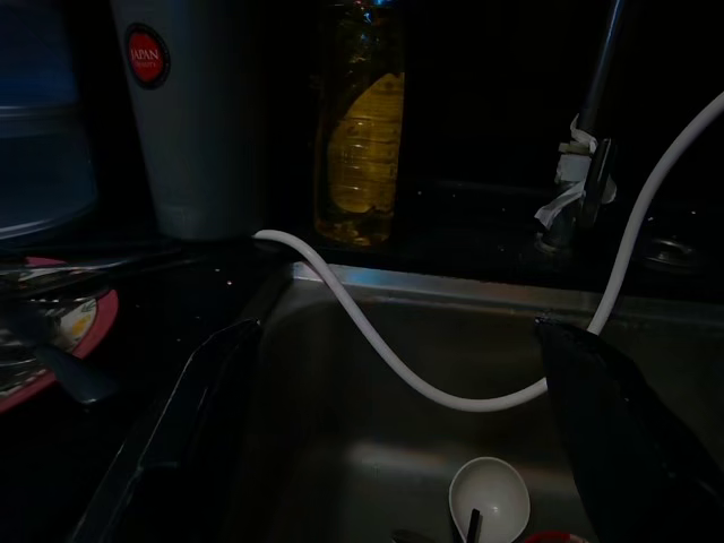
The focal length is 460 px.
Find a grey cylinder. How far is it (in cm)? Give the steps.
Pixel: (191, 125)
Opposite edges: (136, 120), (265, 120)
Span in pixels = 265 - 136 = 129 px
Real span ~ 11.0 cm
Distance from the camera = focal length * real span / span in pixels = 460 * 11.0 / 129 = 39.2 cm
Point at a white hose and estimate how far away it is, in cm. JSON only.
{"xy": [373, 339], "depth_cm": 40.4}
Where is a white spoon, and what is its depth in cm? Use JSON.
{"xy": [488, 498], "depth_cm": 44.2}
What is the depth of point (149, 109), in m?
0.38
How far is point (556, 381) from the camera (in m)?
0.10
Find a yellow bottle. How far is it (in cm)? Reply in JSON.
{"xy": [359, 148], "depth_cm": 43.7}
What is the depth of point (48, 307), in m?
0.28
